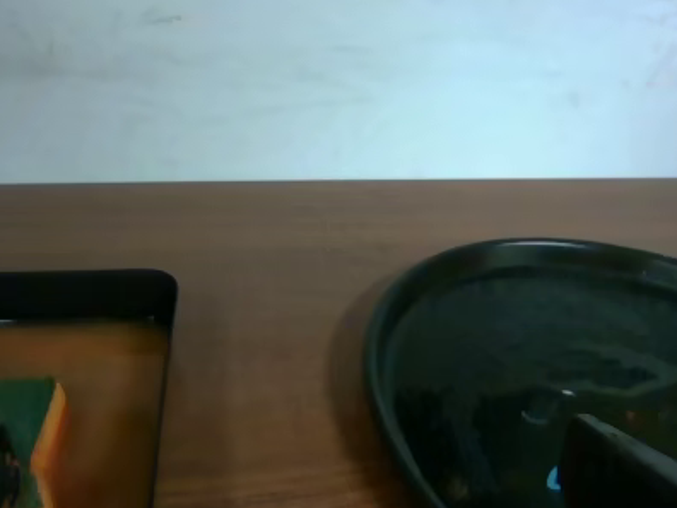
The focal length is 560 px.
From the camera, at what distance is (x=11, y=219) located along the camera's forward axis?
0.50m

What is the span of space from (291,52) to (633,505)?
55.0cm

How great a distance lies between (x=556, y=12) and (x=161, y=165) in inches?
17.73

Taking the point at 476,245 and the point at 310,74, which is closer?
the point at 476,245

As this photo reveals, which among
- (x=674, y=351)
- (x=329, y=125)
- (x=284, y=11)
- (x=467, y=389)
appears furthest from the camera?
(x=329, y=125)

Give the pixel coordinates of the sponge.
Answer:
(17, 433)

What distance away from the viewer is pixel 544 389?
0.36 m

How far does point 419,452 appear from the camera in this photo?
0.31m

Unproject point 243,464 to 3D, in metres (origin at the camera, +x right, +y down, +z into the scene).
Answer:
(-0.051, 0.112, 0.292)

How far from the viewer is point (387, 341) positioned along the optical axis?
1.247 feet

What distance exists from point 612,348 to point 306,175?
360mm

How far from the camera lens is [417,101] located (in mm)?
618

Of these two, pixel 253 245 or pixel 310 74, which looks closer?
pixel 253 245

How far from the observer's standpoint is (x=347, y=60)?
58.2 centimetres

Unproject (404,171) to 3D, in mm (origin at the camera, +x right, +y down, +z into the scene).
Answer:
(75, -96, 657)

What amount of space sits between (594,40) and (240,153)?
40.3 cm

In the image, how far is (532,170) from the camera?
27.13 inches

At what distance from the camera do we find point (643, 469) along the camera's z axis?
0.254 feet
